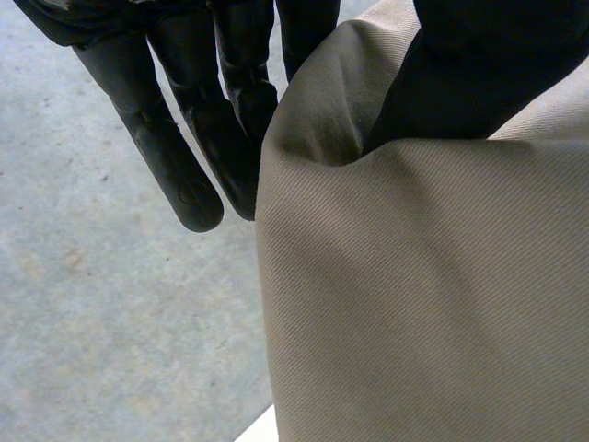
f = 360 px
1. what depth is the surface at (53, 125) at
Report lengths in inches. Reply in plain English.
The depth of the surface at (53, 125) is 23.3 inches.
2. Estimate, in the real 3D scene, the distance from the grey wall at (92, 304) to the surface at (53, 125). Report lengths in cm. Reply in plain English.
The actual distance between the grey wall at (92, 304) and the surface at (53, 125) is close to 30.2 centimetres.
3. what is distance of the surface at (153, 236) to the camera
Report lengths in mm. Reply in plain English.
The depth of the surface at (153, 236) is 619 millimetres.
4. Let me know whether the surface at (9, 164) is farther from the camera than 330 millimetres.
yes
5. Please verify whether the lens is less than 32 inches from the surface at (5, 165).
yes
